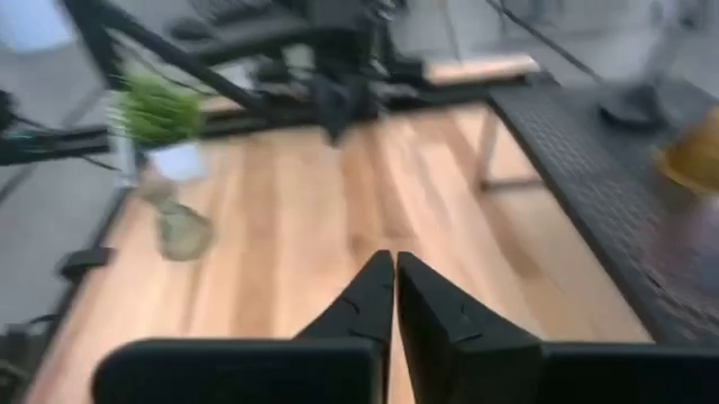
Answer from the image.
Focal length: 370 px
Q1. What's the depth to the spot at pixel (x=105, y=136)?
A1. Approximately 63.0 cm.

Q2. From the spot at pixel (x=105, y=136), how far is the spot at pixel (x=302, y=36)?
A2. ~46.6 cm

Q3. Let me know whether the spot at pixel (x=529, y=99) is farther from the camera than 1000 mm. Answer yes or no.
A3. no

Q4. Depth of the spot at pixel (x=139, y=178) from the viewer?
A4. 56.5 cm from the camera.

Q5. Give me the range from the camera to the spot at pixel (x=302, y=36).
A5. Depth: 84.7 cm.

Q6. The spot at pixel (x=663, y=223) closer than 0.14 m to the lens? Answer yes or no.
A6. no

